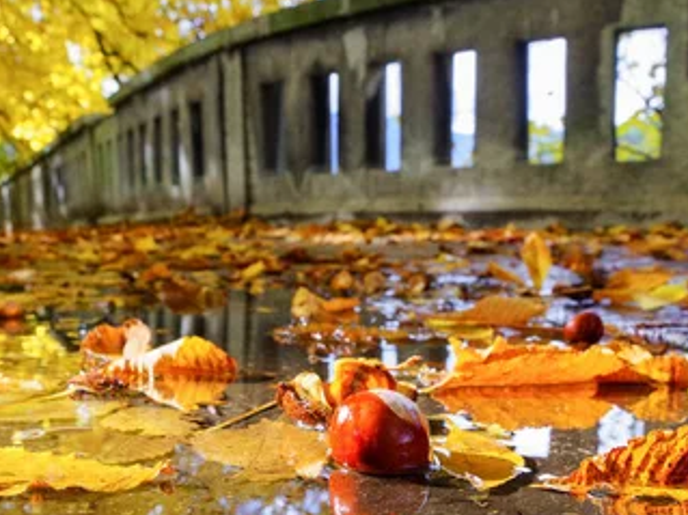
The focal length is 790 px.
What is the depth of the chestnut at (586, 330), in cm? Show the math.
Edge pixels: (564, 328), (604, 328)
Actual size ≈ 3.0 cm
Size in the image = 604 - 564 = 40 px
Depth = focal length * actual size / size in the image = 790 * 3.0 / 40 = 59.2 cm
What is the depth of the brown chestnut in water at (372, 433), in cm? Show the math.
Edge pixels: (326, 439), (430, 439)
Actual size ≈ 4.0 cm
Size in the image = 430 - 326 = 104 px
Depth = focal length * actual size / size in the image = 790 * 4.0 / 104 = 30.4 cm
